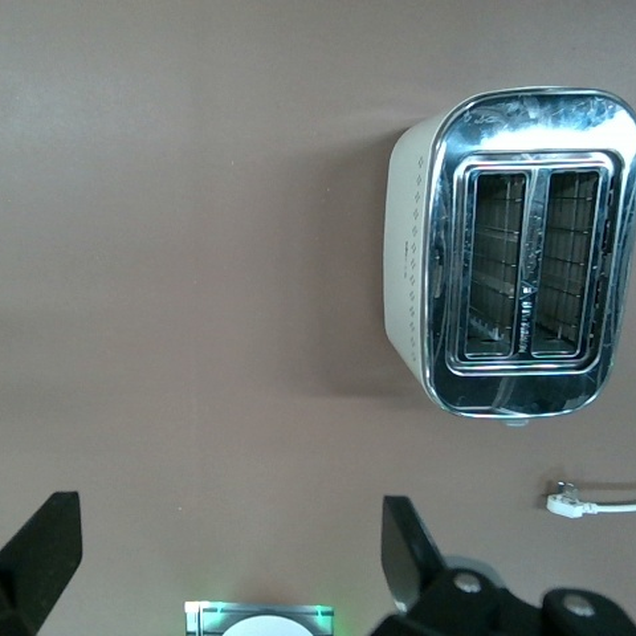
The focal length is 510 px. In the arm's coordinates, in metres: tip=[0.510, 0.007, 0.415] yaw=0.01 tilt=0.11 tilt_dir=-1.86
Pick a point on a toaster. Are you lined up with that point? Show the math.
Toaster: at (514, 186)
Spot straight below the gripper: (268, 291)
Offset right in the picture ≈ 0.191 m
Offset up in the picture ≈ 0.108 m
Picture right, in the arm's axes = (cos(yaw), sin(yaw)) = (cos(0.01), sin(0.01)) = (1.000, 0.010)
Picture up, in the arm's axes = (-sin(yaw), cos(yaw)) = (-0.010, 1.000)
Move = offset right × picture right + offset up × picture up = 0.191 × (1.000, 0.010) + 0.108 × (-0.010, 1.000) = (0.190, 0.110) m
Goal = tip + move = (0.510, 0.007) + (0.190, 0.110) = (0.700, 0.117) m
Distance to move = √(0.190² + 0.110²) = 0.220 m
Lined up (within 0.02 m)? 0.220 ≥ 0.02, so no
